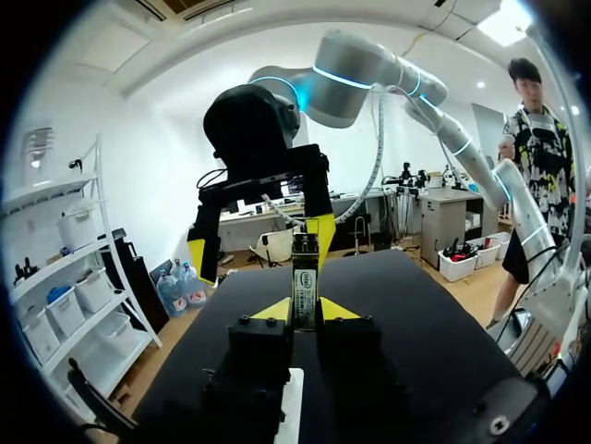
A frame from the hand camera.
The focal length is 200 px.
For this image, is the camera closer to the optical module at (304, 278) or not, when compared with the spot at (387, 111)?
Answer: yes
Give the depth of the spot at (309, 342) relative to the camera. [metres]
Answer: 0.344 metres
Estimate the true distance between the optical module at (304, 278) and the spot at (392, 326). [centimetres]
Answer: 33.5 centimetres
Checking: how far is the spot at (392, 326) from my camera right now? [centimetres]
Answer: 33.3 centimetres
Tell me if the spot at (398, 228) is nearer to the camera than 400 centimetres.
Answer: yes
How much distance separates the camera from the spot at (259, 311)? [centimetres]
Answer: 47.2 centimetres
